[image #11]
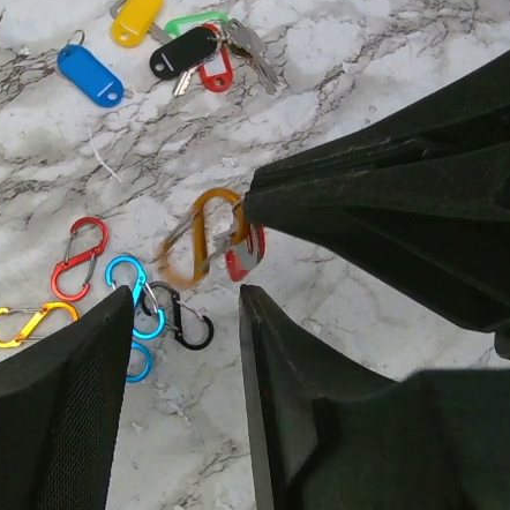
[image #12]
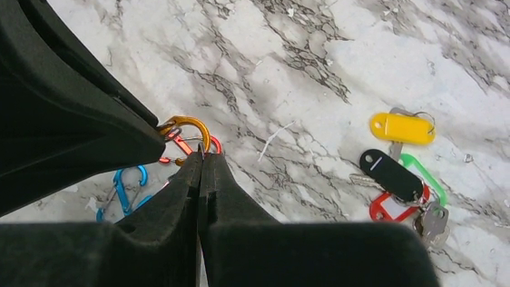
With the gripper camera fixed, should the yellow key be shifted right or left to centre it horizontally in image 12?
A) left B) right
A) left
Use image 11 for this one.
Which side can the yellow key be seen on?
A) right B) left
B) left
